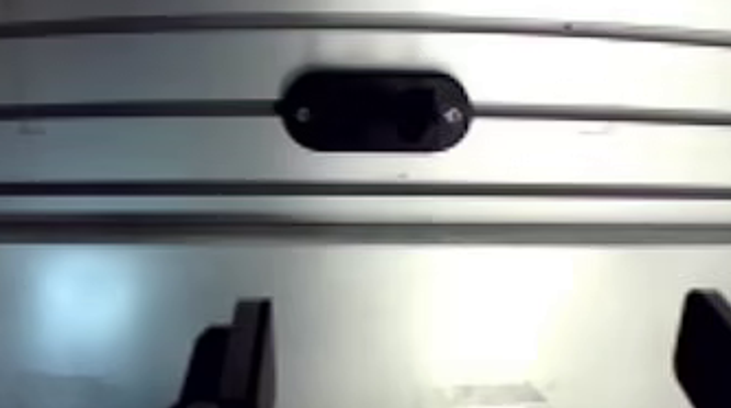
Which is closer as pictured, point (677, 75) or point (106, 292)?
point (677, 75)

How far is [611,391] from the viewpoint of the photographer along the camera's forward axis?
0.562 m

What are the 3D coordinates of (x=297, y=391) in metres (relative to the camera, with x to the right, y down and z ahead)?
(-0.045, 0.124, 0.549)

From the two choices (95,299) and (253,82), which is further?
(95,299)

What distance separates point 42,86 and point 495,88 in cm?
25.7

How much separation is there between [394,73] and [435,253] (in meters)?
0.114

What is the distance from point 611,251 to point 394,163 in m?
0.148

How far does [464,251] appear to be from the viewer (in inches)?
19.85

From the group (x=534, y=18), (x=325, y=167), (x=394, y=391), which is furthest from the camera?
(x=394, y=391)

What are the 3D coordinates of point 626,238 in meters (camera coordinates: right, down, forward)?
(0.163, 0.021, 0.510)

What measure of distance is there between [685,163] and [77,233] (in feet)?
1.226

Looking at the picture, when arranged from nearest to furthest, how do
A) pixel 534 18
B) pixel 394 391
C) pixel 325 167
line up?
pixel 534 18 → pixel 325 167 → pixel 394 391

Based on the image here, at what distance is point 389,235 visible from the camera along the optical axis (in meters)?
0.503

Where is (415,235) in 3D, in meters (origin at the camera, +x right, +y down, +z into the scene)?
(0.030, 0.019, 0.504)

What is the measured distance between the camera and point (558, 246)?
50.6 centimetres

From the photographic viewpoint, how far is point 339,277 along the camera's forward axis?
51.0cm

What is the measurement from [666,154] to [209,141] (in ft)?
0.890

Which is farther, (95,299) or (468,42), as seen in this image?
(95,299)

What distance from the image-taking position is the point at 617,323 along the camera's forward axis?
0.535 metres

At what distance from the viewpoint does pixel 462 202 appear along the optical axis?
50.1 centimetres

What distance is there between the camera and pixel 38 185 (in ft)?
1.602

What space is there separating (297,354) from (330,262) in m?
0.073

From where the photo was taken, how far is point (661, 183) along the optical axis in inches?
19.59
